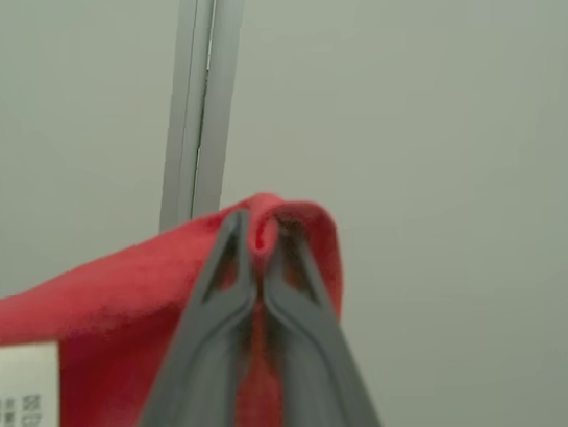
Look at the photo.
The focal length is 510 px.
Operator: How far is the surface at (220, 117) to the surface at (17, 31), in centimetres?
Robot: 27
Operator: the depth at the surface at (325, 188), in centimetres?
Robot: 61
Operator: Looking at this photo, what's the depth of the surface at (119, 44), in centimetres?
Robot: 60
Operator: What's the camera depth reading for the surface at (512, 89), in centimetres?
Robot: 58
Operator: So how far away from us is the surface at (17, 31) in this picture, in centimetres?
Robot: 60
